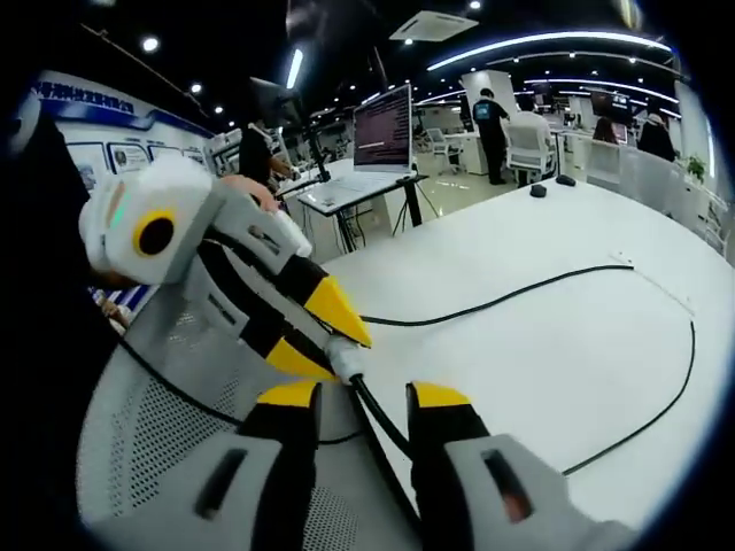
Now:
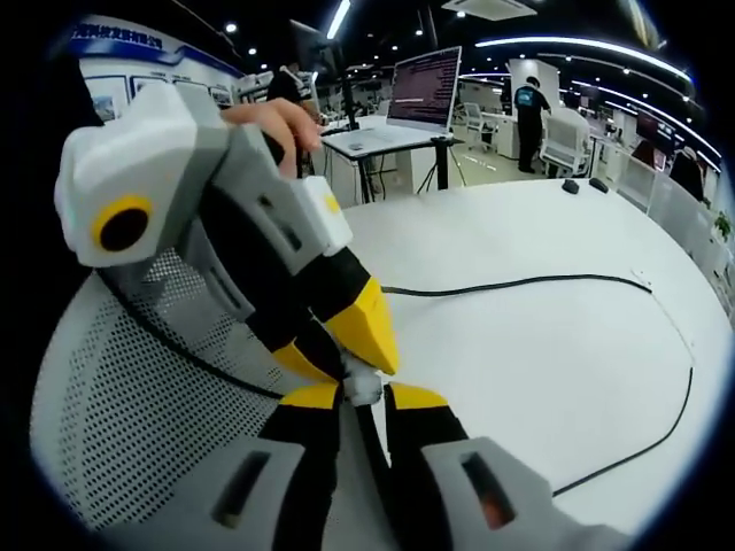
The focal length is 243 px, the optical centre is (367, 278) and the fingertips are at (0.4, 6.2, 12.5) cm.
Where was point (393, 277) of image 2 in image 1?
[382, 315]
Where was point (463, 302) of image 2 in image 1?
[453, 326]
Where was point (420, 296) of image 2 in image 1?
[410, 326]
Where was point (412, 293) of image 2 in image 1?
[401, 323]
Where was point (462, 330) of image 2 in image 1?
[455, 351]
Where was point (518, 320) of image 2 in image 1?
[508, 332]
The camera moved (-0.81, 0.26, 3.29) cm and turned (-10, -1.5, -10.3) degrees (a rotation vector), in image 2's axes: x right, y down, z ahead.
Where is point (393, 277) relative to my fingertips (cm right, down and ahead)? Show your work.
In image 1: (382, 315)
Lens distortion: small
With the camera's turn undone = (382, 315) rotated by (10, 1.5, 10.3) degrees = (385, 275)
Disparity in x = 385 - 393 = -8 px, too small to triangulate
Estimated depth ~ 35.9 cm
Right of the camera = (x - centre x) * depth / focal length = (393 - 367) * 35.9 / 243 = 3.8 cm
Down from the camera = (y - centre y) * depth / focal length = (277 - 278) * 35.9 / 243 = -0.1 cm
From the fingertips = (right, down, depth) - fingertips = (3.8, -0.1, 35.9) - (0.4, 6.2, 12.5) = (3.4, -6.3, 23.4) cm
Would closing now pinch that exact spot? no
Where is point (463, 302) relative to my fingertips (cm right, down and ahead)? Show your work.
In image 1: (453, 326)
Lens distortion: too large to triangulate
Estimated depth ~ 30.4 cm
Right of the camera ~ 12.7 cm
Down from the camera ~ 3.1 cm
From the fingertips = (right, down, depth) - fingertips = (12.7, 3.1, 30.4) - (0.4, 6.2, 12.5) = (12.3, -3.1, 17.9) cm
Would closing now pinch that exact spot? no
